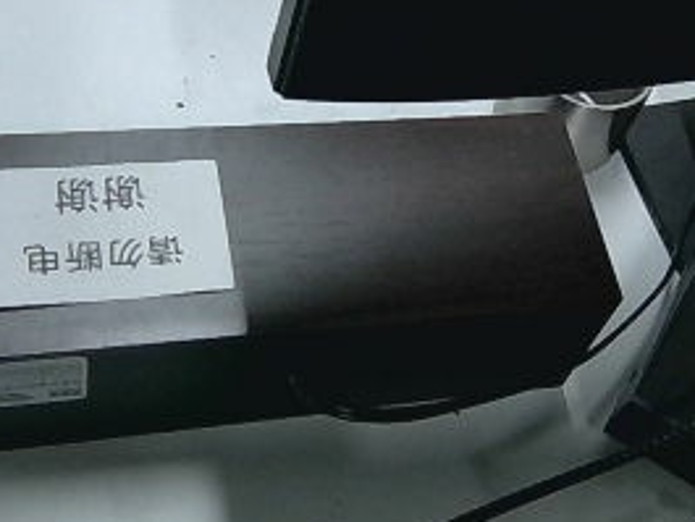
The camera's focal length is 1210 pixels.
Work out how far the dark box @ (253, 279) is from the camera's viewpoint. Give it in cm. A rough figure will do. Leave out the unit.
39

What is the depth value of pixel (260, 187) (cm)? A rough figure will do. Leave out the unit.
40

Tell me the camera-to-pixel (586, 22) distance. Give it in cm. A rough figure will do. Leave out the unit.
33

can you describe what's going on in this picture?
a long dark box-like object with a wood-like top sits on a pale surface, with a white paper label on it showing upside-down chinese text. a big black panel hangs into the top of the view, and there are black cables and more dark parts on the right.

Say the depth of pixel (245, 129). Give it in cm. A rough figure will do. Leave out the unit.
42

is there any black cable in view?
yes, there's black cable toward the lower right.

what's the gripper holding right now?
nothing that i can see

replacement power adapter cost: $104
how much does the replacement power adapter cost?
$104

